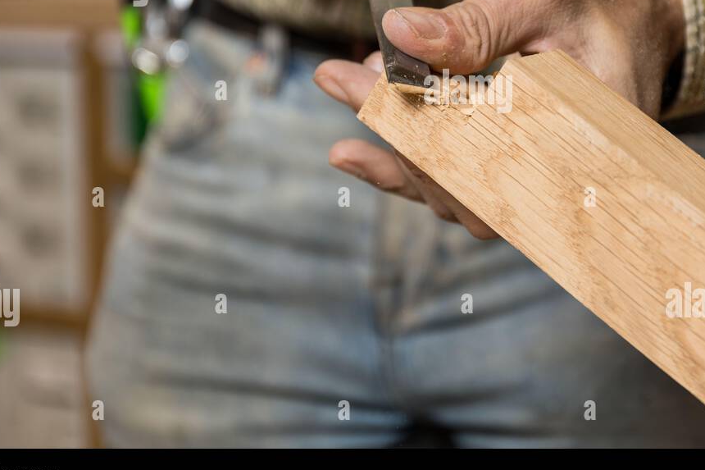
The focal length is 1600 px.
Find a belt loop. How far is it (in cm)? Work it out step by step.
Pixel: (273, 57)
Edges: (269, 96), (276, 25)
Size in the image = √((276 - 269)² + (96 - 25)²) = 71 px
True size ≈ 5.0 cm
Depth = focal length · true size / size in the image = 1600 · 5.0 / 71 = 112.7 cm
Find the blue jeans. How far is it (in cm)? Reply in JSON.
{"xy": [338, 298], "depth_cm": 109.9}
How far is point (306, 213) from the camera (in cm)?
110.9
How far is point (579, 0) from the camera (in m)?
0.806
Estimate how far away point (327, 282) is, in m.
1.102
